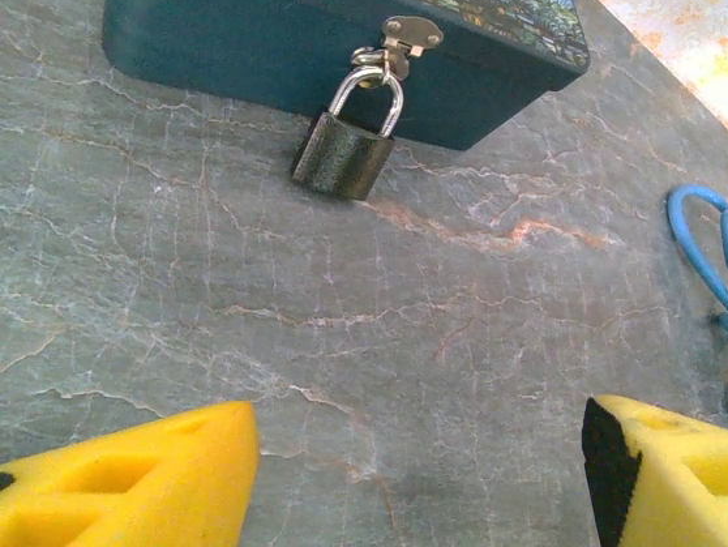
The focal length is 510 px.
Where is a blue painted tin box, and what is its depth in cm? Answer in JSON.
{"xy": [234, 39], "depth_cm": 16.5}
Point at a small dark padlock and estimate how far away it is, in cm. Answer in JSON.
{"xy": [345, 157], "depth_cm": 19.0}
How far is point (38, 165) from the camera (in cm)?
15.1
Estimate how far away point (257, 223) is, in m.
0.185
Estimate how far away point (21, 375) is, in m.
0.132
